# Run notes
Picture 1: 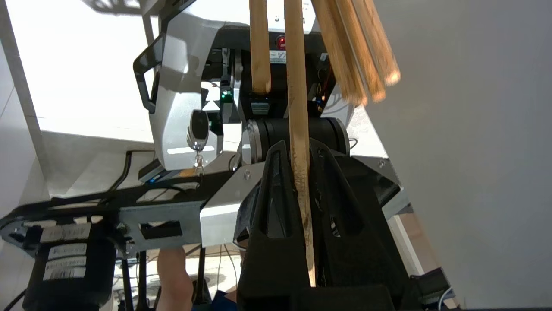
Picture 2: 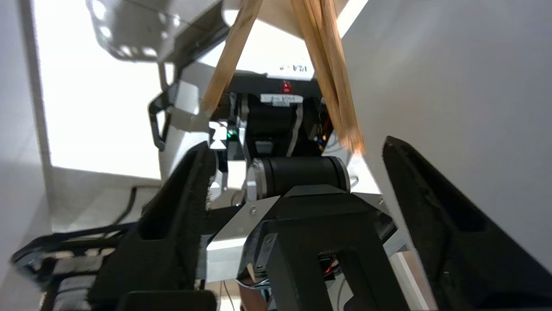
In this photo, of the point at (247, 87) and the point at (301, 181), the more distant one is the point at (247, 87).
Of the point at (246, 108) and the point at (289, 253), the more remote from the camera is the point at (246, 108).
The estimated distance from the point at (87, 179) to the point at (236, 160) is 58.3 cm.
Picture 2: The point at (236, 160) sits 95.9 cm from the camera.
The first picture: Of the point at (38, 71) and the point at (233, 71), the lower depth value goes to the point at (233, 71).
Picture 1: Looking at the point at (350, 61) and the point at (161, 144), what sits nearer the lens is the point at (350, 61).
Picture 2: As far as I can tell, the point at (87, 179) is 104.8 cm from the camera.
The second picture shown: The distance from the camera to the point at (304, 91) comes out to 62.1 cm.
